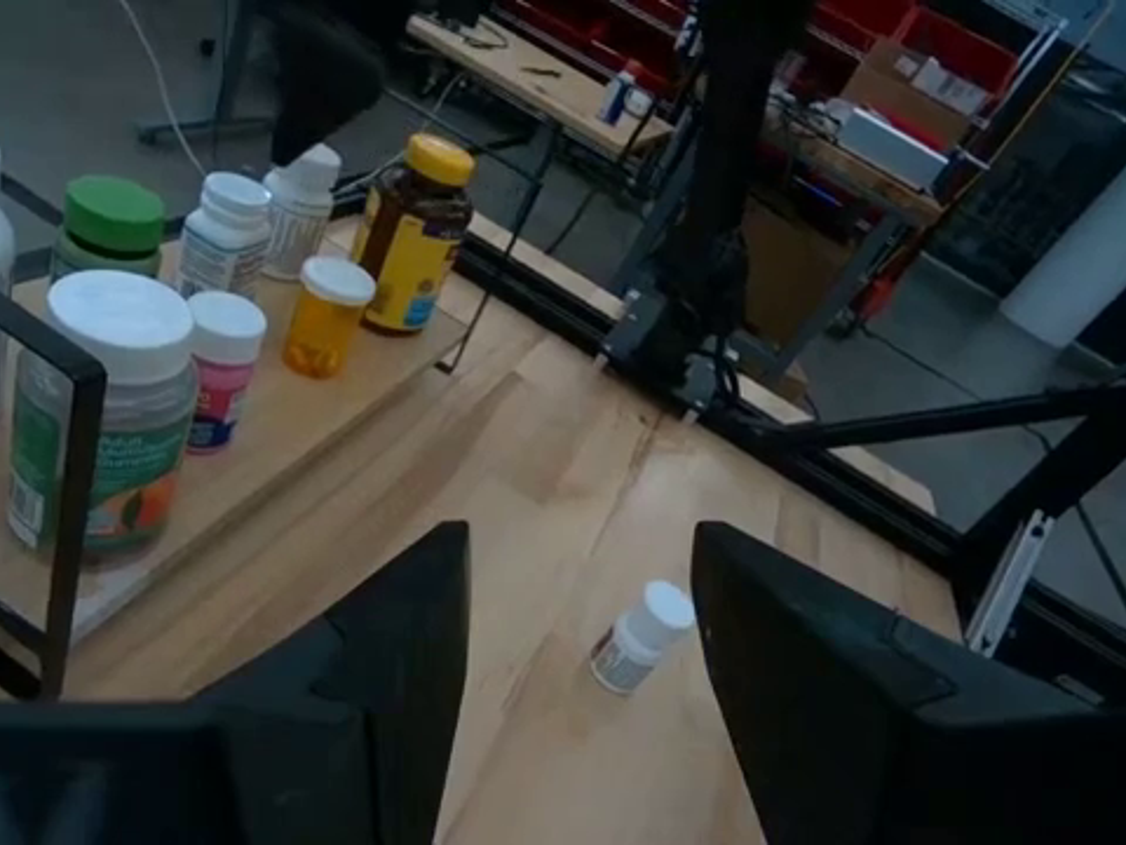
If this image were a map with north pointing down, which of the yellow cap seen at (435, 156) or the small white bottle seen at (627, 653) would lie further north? The small white bottle
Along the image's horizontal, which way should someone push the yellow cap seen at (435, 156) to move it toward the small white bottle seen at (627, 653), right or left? Right
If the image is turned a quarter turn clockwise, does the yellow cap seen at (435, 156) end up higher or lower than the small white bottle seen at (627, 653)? Higher
